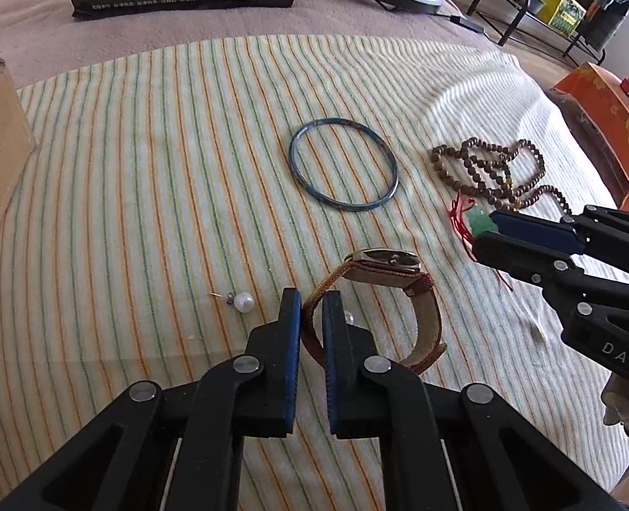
### Which is nearer to the camera, would you say: the surface at (565, 391) or the watch at (384, 263)?
watch at (384, 263)

### How far does the striped cloth at (146, 199) lie from the point of view of this shot, in centimeters? Number only.
15.0

### Out of the surface at (552, 38) and the surface at (289, 67), which one is the farther away?
surface at (552, 38)

